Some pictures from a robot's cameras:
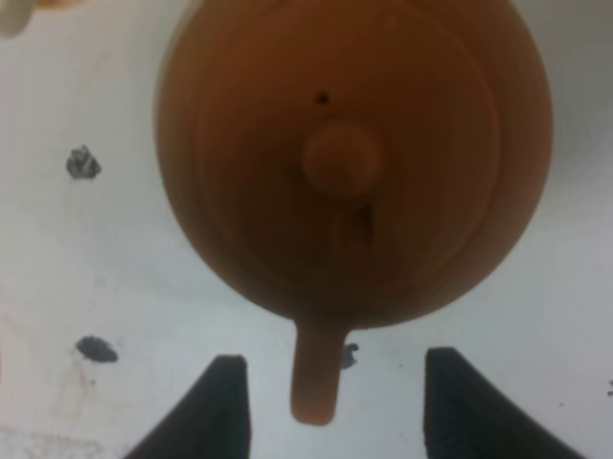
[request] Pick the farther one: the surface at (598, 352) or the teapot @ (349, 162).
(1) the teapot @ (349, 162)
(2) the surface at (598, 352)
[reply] (2) the surface at (598, 352)
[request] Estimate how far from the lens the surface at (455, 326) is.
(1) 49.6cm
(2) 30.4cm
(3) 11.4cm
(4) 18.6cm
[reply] (4) 18.6cm
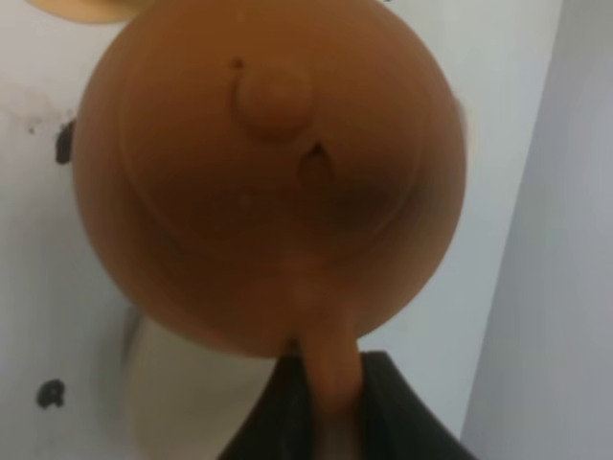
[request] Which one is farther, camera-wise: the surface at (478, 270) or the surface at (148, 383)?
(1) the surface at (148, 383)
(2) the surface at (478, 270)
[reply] (2) the surface at (478, 270)
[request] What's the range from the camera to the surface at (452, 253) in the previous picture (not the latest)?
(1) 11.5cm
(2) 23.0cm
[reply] (1) 11.5cm
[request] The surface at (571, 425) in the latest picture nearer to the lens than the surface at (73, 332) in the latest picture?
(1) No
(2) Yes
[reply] (1) No
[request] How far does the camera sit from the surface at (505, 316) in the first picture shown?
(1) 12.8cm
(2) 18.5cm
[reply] (2) 18.5cm
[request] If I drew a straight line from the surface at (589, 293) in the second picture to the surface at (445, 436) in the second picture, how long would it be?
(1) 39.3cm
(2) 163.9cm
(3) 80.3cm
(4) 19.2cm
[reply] (1) 39.3cm
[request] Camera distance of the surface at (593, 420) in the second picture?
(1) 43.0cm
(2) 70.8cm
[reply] (1) 43.0cm
